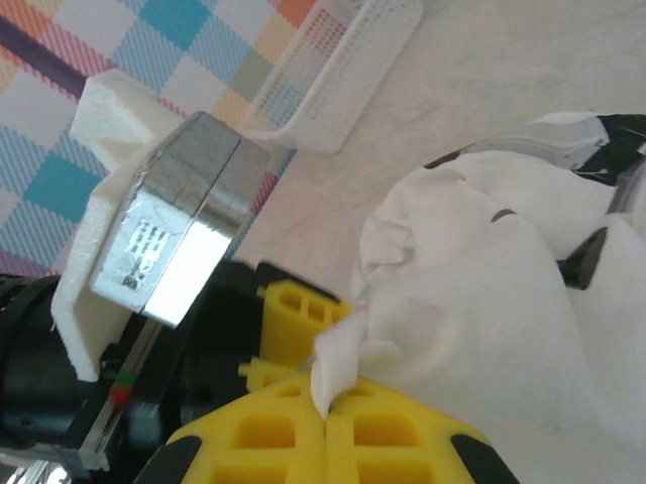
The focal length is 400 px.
- range to the point at (531, 128) (centimetres): 32.0
- the point at (625, 137) depth value (centimetres): 27.2
- measured depth of the point at (256, 98) (centimetres): 74.3
- the point at (36, 18) vs the point at (308, 344) nearer: point at (308, 344)
- the point at (631, 367) or the point at (607, 108) in front: point at (631, 367)
